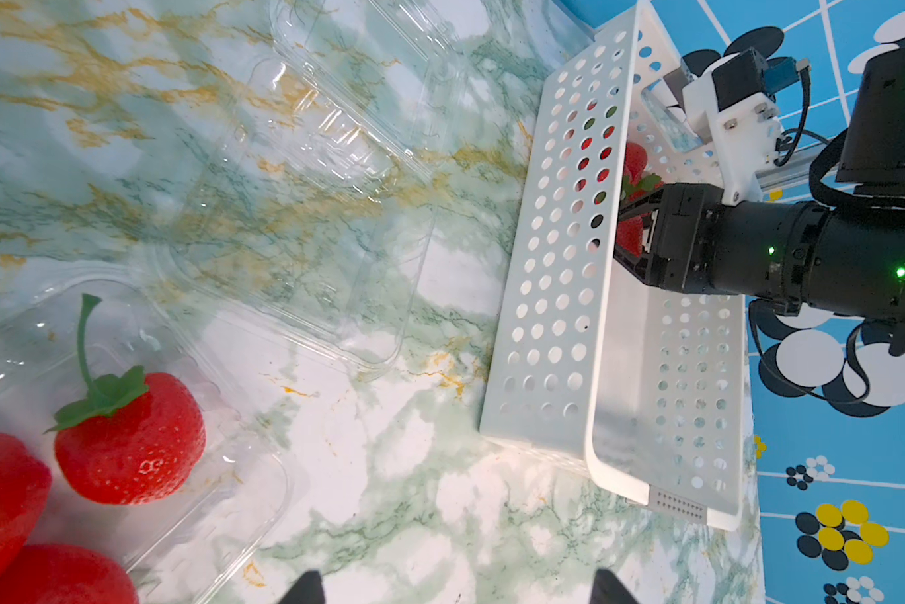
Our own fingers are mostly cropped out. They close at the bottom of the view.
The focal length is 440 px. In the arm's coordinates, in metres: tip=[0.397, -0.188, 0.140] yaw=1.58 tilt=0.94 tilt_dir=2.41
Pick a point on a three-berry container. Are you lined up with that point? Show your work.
Three-berry container: pixel (246, 464)
Going straight down, the gripper lands at: (248, 512)
Gap right in the image ≈ -0.003 m
Gap up in the image ≈ 0.018 m
Image right, in the arm's axes = (cos(yaw), sin(yaw)) = (cos(1.58), sin(1.58)) = (-0.009, 1.000)
Image up, in the arm's axes = (-sin(yaw), cos(yaw)) = (-1.000, -0.009)
Move = gap right × image right + gap up × image up = -0.003 × (-0.009, 1.000) + 0.018 × (-1.000, -0.009) = (-0.018, -0.003) m
Target = tip + move = (0.397, -0.188) + (-0.018, -0.003) = (0.379, -0.191) m
Length of the move = √((-0.018)² + (-0.003)²) = 0.018 m
Lined up (within 0.02 m)? 0.018 < 0.02, so yes
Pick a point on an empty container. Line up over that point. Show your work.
Empty container: pixel (314, 244)
Going straight down, the gripper lands at: (248, 512)
Gap right in the image ≈ 0.021 m
Gap up in the image ≈ 0.114 m
Image right, in the arm's axes = (cos(yaw), sin(yaw)) = (cos(1.58), sin(1.58)) = (-0.009, 1.000)
Image up, in the arm's axes = (-sin(yaw), cos(yaw)) = (-1.000, -0.009)
Move = gap right × image right + gap up × image up = 0.021 × (-0.009, 1.000) + 0.114 × (-1.000, -0.009) = (-0.114, 0.020) m
Target = tip + move = (0.397, -0.188) + (-0.114, 0.020) = (0.283, -0.168) m
Length of the move = √((-0.114)² + 0.020²) = 0.116 m
Already lined up (within 0.02 m)? 0.116 ≥ 0.02, so no
